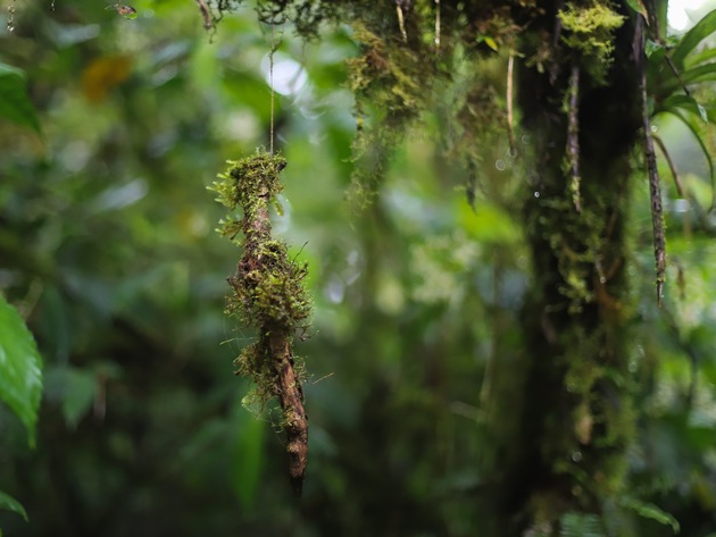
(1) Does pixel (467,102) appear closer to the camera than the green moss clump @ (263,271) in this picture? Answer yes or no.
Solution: no
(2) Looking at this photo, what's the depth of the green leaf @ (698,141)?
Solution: 67.2 centimetres
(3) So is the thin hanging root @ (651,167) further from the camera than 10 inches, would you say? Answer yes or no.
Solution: yes
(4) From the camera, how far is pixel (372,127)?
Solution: 72.7 centimetres
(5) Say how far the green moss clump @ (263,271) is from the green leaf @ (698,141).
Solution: 36.7 centimetres
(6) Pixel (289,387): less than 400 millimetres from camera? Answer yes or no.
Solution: no
